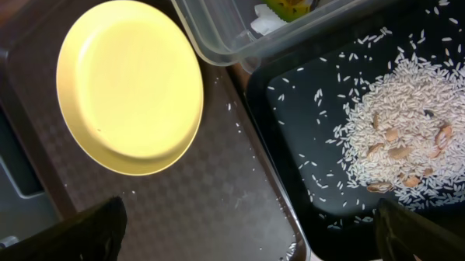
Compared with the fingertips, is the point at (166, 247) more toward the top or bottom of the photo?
Bottom
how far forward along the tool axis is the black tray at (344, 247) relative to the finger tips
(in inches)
4.1 in
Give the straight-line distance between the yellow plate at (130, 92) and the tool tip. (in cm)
24.5 cm
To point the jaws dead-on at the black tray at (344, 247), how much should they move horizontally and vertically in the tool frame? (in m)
Right 0.096 m, down 0.139 m
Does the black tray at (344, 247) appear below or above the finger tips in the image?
Below
